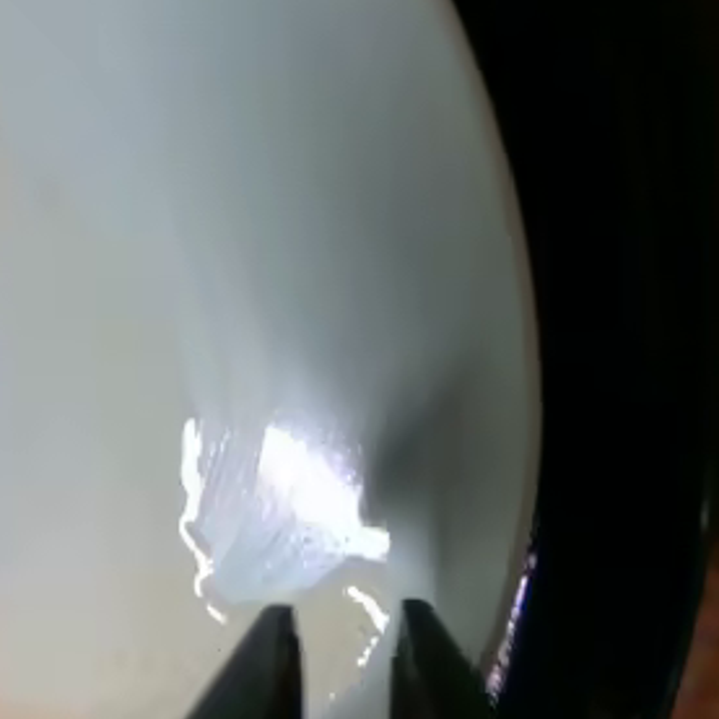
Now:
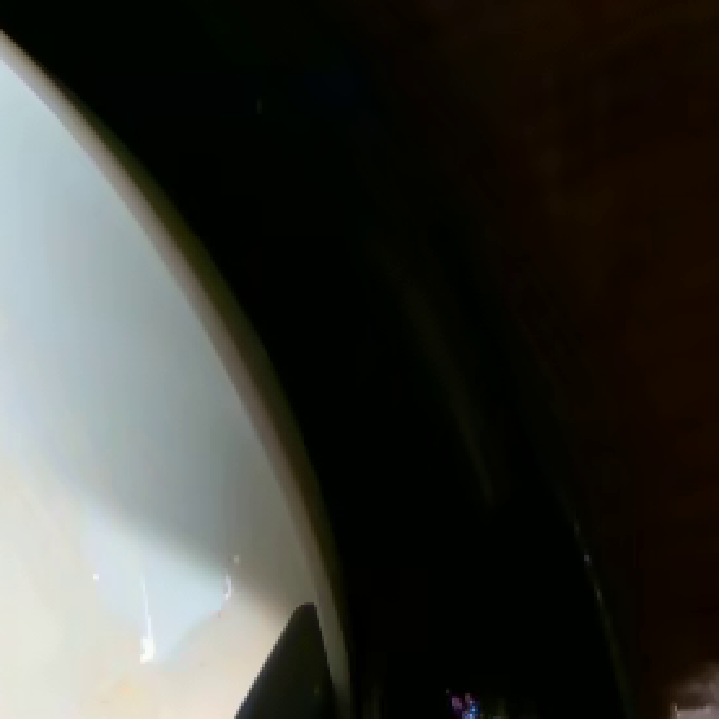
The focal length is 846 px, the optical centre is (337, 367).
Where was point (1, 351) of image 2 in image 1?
[133, 133]
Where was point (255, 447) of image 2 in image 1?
[371, 293]
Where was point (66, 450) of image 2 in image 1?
[173, 247]
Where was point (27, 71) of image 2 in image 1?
out of view
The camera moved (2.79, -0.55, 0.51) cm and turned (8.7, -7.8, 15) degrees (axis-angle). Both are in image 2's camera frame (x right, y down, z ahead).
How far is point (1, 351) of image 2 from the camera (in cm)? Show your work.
In image 1: (133, 133)
Lens distortion: small
With the camera's turn undone = (133, 133) rotated by (-8.7, 7.8, -15) degrees = (220, 312)
Disparity in x = 220 − 1 = 219 px
Pixels from centre = 220 − 337 = -117 px
Depth = (focal length × move right − pixels from centre × move ahead) / disparity = (846 × 2.79 − (-117) × 0.51) / 219 = (2360.34 − (-59.67)) / 219 = 2420.01 / 219 = 11.1 cm
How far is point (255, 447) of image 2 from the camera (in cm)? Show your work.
In image 1: (371, 293)
Lens distortion: small
With the camera's turn undone = (371, 293) rotated by (-8.7, 7.8, -15) degrees = (483, 399)
Disparity in x = 483 − 255 = 228 px
Pixels from centre = 483 − 337 = 146 px
Depth = (focal length × move right − pixels from centre × move ahead) / disparity = (846 × 2.79 − 146 × 0.51) / 228 = (2360.34 − 74.46) / 228 = 2285.88 / 228 = 10.0 cm
